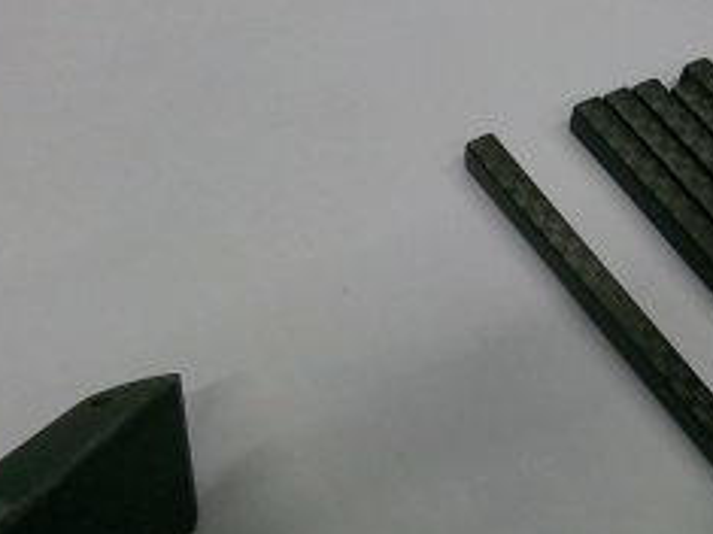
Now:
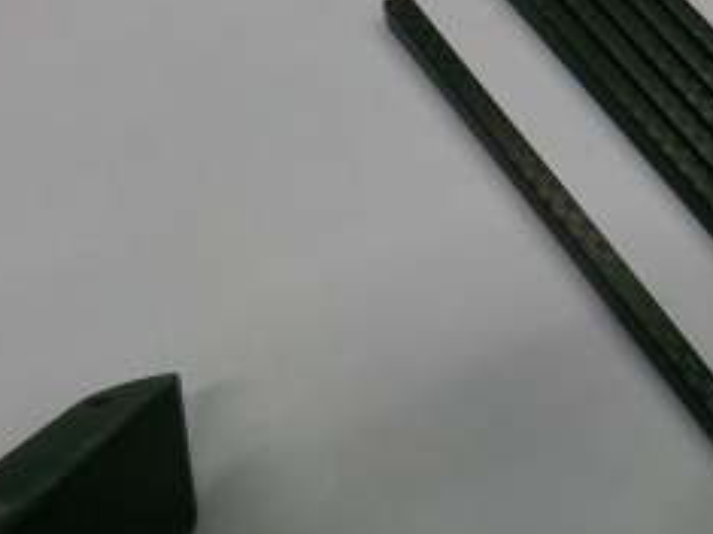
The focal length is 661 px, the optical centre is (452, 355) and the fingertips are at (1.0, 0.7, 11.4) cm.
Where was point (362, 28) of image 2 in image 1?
[442, 171]
